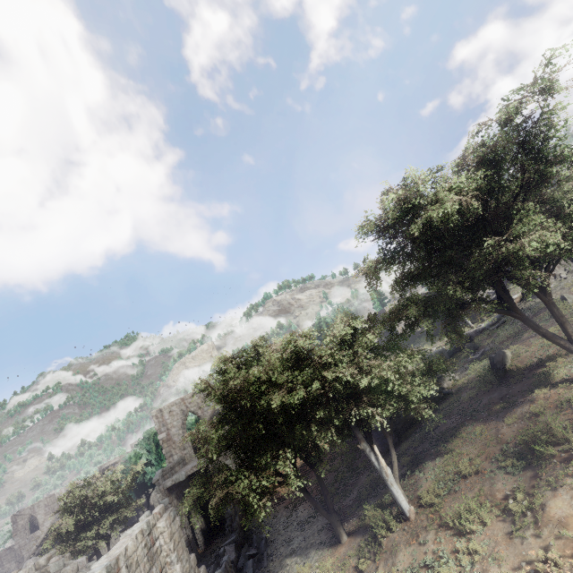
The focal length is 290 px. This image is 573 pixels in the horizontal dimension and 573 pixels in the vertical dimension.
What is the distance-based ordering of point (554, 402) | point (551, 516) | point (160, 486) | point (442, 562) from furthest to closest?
point (160, 486)
point (554, 402)
point (442, 562)
point (551, 516)

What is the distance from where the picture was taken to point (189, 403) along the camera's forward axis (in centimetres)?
2603

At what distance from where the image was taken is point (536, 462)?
388 inches

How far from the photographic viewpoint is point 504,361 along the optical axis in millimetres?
17062

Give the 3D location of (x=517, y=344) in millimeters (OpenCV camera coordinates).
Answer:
(15714, 3921, 19453)

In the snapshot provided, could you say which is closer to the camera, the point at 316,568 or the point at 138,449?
the point at 316,568

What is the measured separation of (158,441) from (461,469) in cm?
3416

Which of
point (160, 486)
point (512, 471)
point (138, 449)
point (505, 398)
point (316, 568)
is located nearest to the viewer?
point (512, 471)

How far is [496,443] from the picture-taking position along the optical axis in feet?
39.7

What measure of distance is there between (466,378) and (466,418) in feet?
20.5

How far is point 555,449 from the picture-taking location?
9672 mm

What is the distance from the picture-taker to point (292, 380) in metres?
11.8

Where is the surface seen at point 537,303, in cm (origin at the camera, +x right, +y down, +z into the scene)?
(2152, 142, 2455)

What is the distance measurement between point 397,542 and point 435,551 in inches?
68.9

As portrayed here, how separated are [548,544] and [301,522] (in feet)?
46.4

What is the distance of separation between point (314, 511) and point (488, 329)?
22353 mm

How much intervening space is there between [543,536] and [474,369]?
556 inches

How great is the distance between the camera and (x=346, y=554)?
12500 mm

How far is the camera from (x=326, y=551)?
45.1ft

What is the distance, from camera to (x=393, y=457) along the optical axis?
12.7 metres

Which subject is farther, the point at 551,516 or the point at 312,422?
the point at 312,422

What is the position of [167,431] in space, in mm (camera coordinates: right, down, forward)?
(-10436, 12720, 25203)

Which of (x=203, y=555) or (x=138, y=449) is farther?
(x=138, y=449)
